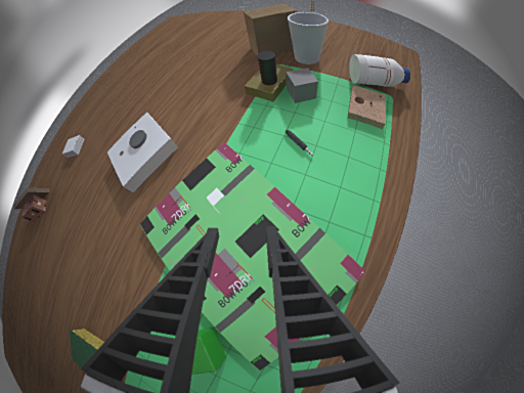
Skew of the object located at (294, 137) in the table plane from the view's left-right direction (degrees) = 52
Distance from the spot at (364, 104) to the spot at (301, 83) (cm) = 10.1
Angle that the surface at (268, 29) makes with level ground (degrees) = 90
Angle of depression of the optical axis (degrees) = 70
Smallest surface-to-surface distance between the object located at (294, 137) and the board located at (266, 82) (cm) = 6.3
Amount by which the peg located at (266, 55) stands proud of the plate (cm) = 4.9
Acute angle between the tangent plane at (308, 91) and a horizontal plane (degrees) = 90
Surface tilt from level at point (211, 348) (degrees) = 89
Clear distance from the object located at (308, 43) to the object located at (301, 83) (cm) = 6.1
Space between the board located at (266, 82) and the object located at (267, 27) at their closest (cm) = 4.7
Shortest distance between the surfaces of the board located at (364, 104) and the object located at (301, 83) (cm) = 5.3
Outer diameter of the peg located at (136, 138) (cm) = 3.1
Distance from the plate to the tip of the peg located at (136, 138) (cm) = 0.7
